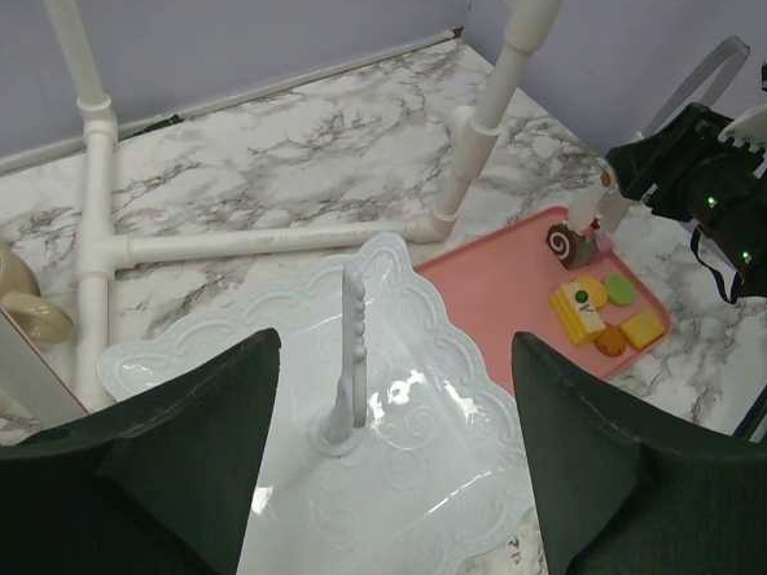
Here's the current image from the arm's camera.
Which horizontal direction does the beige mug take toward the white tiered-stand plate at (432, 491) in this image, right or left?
right
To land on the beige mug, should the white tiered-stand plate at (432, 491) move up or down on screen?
up
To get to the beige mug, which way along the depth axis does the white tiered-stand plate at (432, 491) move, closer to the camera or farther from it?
farther
